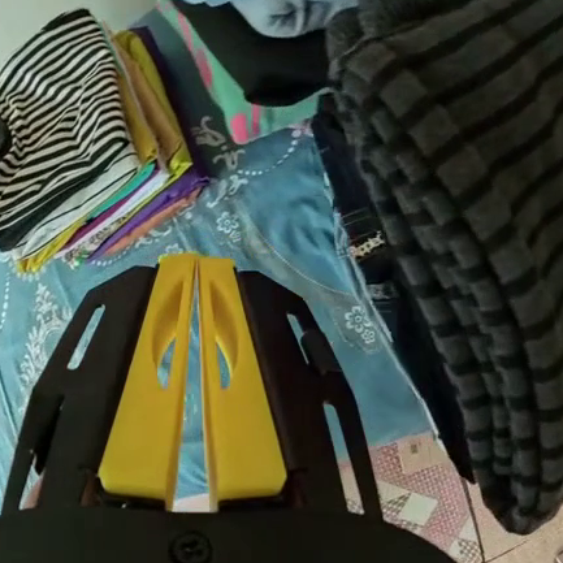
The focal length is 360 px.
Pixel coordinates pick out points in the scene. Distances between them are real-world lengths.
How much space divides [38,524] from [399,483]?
3.846 feet

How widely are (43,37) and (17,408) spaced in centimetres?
77.7

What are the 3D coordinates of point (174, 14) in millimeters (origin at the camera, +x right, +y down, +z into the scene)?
(-150, -432, 477)

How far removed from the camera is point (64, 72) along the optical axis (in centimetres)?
45.4

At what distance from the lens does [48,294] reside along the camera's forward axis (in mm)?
661

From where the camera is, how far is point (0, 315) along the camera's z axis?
689 millimetres

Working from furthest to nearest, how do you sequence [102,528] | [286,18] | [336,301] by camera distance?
[336,301] > [286,18] > [102,528]

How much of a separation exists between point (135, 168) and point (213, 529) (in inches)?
17.89

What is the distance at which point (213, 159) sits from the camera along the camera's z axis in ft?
2.01

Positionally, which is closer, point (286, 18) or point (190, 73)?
point (286, 18)

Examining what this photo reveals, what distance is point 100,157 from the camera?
1.324ft

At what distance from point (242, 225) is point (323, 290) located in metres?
0.17

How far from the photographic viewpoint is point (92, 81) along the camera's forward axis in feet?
1.42

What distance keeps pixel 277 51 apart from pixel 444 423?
16.50 inches

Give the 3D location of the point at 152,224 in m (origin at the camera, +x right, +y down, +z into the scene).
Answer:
(-0.218, -0.098, 0.590)

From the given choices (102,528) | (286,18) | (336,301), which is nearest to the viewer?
(102,528)

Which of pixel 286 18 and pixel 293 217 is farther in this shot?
pixel 293 217

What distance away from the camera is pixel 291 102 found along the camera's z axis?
403 mm

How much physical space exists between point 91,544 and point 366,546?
42 millimetres

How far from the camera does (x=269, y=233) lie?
0.58 metres

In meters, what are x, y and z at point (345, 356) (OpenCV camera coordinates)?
(0.096, 0.110, 0.537)

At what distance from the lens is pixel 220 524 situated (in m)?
0.05

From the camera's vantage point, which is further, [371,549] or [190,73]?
[190,73]
